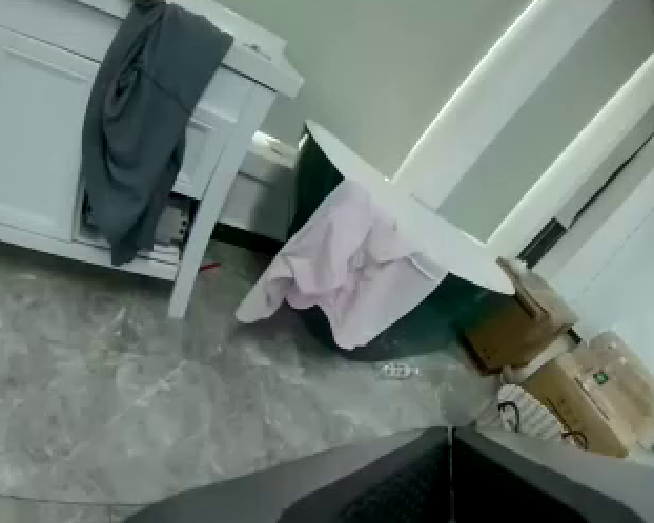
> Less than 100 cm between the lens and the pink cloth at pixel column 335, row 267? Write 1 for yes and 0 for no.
1
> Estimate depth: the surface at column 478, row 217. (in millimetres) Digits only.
1939
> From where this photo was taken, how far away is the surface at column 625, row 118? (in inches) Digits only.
53
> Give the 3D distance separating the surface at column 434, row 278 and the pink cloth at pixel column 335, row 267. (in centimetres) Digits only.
28
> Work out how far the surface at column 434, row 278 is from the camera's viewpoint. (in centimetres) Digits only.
81
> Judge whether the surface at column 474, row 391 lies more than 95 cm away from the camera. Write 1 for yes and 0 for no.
1
